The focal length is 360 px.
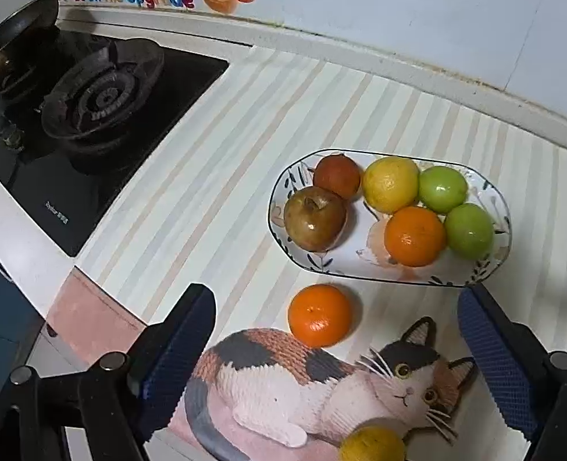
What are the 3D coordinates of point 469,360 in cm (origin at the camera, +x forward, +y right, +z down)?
(32.1, 18.8, 14.2)

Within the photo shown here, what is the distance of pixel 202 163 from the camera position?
1.547ft

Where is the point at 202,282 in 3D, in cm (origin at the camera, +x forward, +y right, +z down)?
(39.9, -9.3, 5.9)

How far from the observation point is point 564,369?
0.063 meters

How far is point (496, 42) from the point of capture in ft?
1.170

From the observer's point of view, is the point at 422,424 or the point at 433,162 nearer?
the point at 422,424

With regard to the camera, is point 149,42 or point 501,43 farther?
point 149,42

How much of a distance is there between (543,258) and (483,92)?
0.251m

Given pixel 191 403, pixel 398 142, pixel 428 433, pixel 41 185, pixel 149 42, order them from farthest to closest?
1. pixel 149 42
2. pixel 41 185
3. pixel 398 142
4. pixel 191 403
5. pixel 428 433

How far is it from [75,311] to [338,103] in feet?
1.526

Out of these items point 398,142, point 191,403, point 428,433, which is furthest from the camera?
point 398,142

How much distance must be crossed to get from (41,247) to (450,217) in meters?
0.548

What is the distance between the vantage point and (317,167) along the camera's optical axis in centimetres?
38.8

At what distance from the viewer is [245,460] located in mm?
309

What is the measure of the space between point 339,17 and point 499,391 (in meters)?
0.524

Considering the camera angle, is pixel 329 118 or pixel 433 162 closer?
pixel 433 162

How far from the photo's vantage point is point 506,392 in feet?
0.243

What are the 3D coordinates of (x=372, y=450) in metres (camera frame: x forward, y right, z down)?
(0.260, 0.068, 0.193)

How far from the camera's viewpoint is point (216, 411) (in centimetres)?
33.5

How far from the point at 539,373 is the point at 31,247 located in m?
0.589

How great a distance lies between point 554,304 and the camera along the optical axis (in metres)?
0.325

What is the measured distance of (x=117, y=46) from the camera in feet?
1.850

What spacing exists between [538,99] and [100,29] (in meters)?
0.951
